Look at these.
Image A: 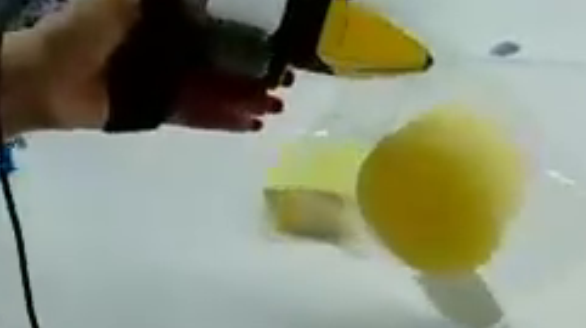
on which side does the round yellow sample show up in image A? right
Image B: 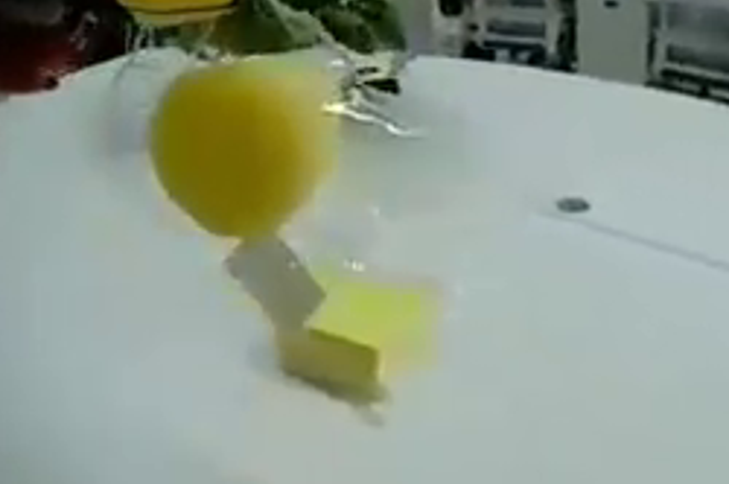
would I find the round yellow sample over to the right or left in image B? left
